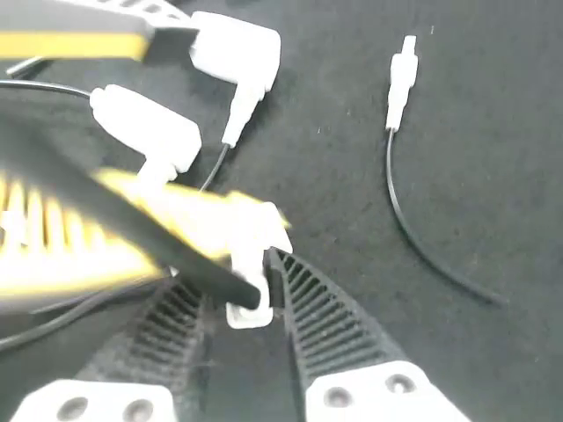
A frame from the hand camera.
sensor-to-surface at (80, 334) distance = 19.1cm
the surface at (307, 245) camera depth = 21.5cm
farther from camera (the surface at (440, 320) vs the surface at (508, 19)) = the surface at (508, 19)
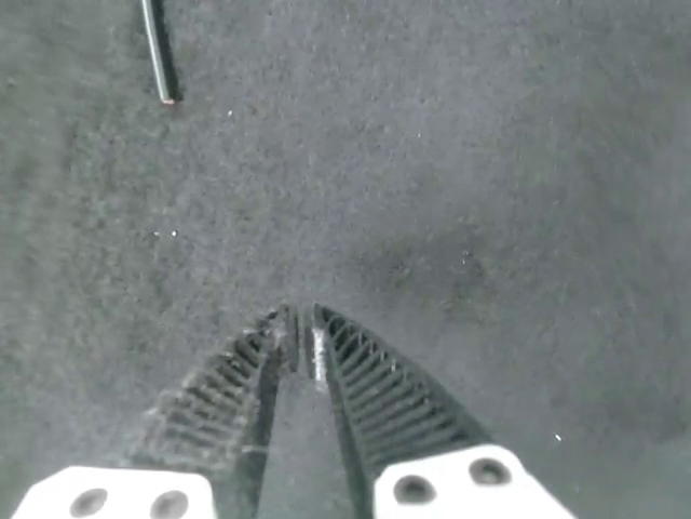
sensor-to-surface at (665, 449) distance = 18.7cm
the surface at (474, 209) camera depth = 16.2cm
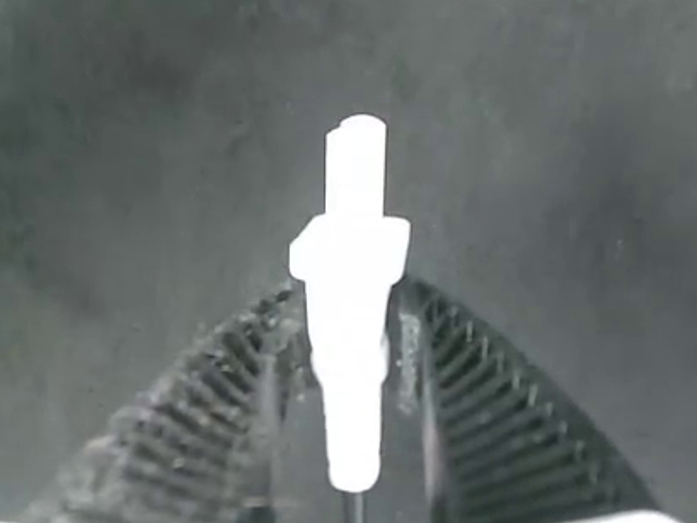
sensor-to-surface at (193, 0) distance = 19.8cm
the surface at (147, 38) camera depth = 20.2cm
